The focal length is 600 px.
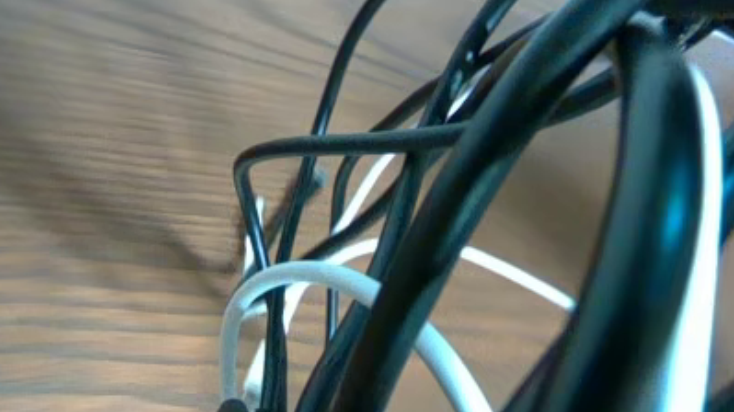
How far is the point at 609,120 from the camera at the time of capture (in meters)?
0.589

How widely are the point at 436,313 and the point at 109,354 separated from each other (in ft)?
0.678

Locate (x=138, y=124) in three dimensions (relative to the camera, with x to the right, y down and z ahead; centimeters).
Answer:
(-11.8, -4.2, 29.7)

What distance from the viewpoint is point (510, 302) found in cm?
43.3

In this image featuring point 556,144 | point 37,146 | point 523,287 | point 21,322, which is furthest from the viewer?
point 556,144

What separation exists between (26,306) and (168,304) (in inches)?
2.53

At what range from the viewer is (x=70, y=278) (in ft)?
0.836

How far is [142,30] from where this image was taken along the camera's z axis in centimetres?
31.3

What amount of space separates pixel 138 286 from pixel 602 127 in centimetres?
45.5

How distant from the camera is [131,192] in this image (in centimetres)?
28.4

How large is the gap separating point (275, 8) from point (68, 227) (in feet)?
0.635

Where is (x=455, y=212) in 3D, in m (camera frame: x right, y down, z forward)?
(0.009, 0.001, 0.063)

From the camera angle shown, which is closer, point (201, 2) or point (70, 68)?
point (70, 68)

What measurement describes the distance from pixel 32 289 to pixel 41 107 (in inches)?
3.45

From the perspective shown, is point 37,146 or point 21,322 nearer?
point 21,322

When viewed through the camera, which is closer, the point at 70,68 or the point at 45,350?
the point at 45,350

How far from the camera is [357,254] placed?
0.316m

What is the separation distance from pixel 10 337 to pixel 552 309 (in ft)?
1.202

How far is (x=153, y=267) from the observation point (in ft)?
0.921

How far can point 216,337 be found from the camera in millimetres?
291

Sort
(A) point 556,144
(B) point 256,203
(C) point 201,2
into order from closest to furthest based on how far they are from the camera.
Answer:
(B) point 256,203, (C) point 201,2, (A) point 556,144

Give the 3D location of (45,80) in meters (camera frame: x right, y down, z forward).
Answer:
(-0.155, -0.061, 0.272)

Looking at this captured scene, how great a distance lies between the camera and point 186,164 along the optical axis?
1.007 feet
